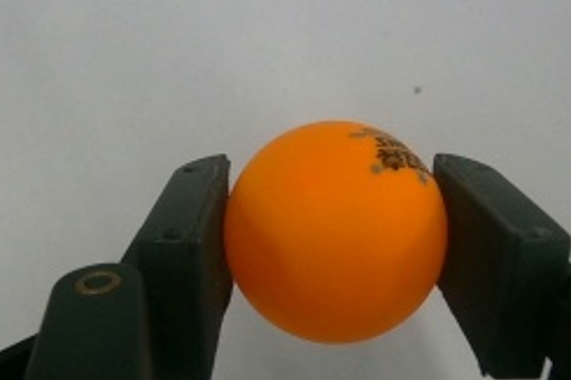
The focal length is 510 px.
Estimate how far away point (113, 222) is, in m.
0.173
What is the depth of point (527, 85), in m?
0.164
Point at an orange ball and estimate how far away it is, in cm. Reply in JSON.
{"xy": [334, 220], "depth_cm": 8.4}
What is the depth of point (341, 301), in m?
0.086
